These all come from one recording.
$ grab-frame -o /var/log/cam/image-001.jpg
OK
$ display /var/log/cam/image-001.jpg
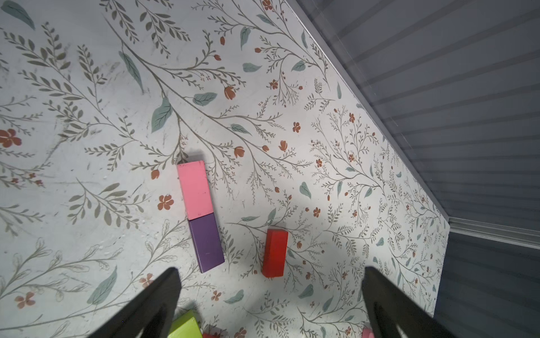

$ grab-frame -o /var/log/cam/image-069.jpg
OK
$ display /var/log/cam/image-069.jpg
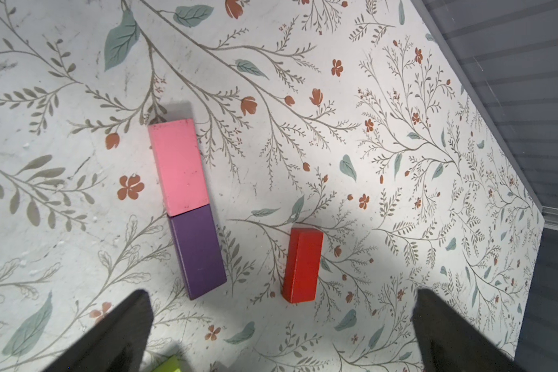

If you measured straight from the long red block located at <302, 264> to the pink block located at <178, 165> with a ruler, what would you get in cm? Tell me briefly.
Best guess: 13.8 cm.
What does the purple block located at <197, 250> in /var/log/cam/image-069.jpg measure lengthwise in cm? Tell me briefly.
5.9 cm or so.
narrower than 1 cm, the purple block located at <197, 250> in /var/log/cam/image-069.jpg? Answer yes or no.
no
